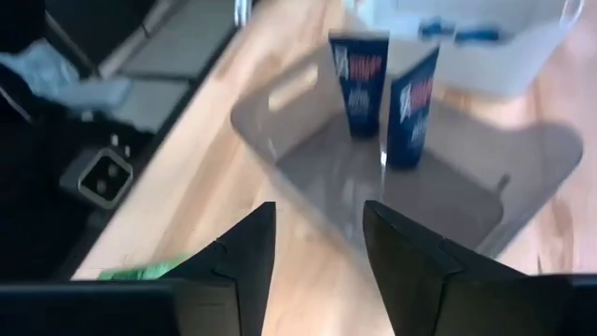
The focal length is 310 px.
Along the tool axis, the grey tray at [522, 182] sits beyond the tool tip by 9.8 centimeters.
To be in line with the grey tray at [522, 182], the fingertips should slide 14.8 centimeters right.
